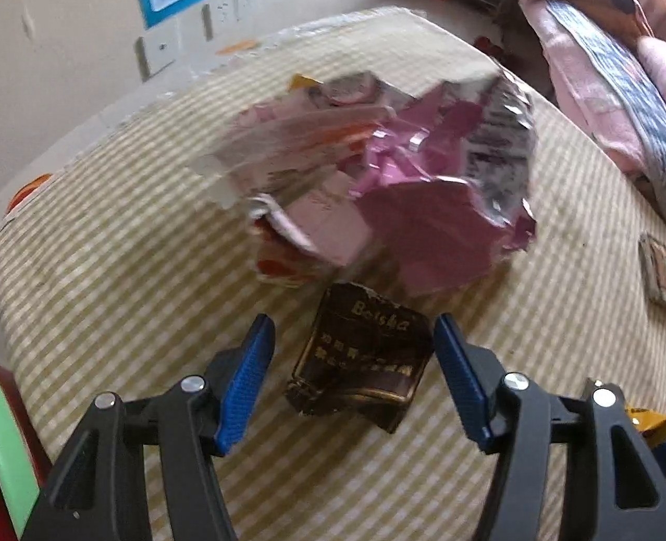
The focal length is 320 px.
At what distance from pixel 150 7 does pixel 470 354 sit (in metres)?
0.610

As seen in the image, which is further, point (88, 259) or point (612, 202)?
point (612, 202)

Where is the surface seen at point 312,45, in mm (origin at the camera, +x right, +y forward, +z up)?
(-23, 251, 212)

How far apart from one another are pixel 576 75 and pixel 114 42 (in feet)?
2.670

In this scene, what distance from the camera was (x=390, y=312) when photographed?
0.124m

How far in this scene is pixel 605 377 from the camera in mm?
152

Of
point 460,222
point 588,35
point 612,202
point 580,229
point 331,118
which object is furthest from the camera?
point 588,35

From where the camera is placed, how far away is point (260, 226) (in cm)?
11.7

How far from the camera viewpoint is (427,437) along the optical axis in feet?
0.446

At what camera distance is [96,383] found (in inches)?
4.92

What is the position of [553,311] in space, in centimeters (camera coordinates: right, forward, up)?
(13.9, 16.9, -3.0)

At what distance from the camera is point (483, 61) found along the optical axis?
284mm

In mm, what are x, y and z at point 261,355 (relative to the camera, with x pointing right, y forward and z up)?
(-24, 103, -29)

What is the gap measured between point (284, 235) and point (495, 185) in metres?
0.090

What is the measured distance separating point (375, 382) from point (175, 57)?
0.638 meters

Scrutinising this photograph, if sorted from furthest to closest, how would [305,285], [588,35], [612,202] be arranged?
[588,35] > [612,202] > [305,285]

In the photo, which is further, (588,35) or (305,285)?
(588,35)

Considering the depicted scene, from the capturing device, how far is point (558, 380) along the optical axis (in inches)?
5.93

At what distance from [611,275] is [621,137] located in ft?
0.773

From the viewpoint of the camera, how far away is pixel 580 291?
17.6 centimetres

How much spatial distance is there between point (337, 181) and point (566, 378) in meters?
0.178

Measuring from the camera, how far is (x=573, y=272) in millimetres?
182

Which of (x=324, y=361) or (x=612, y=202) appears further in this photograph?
(x=612, y=202)
